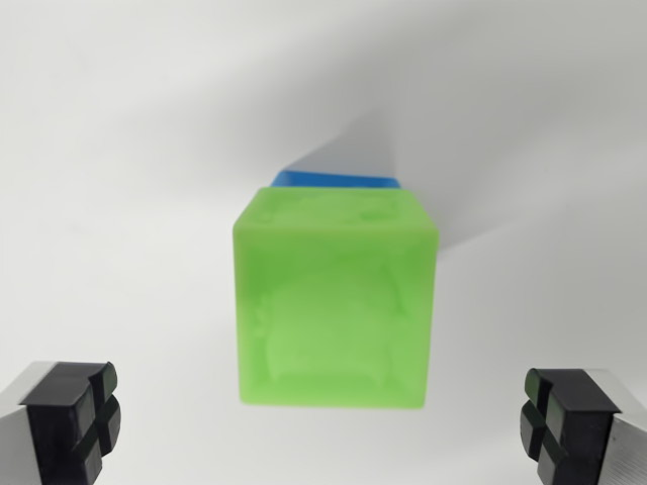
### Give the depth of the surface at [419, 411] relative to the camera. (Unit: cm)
26.8

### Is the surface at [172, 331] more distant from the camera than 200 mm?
yes

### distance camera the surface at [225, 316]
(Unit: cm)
25.1

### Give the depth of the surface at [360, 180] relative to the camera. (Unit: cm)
22.7

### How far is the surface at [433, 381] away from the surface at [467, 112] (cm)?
13.3

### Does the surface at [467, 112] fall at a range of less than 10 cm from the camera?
no

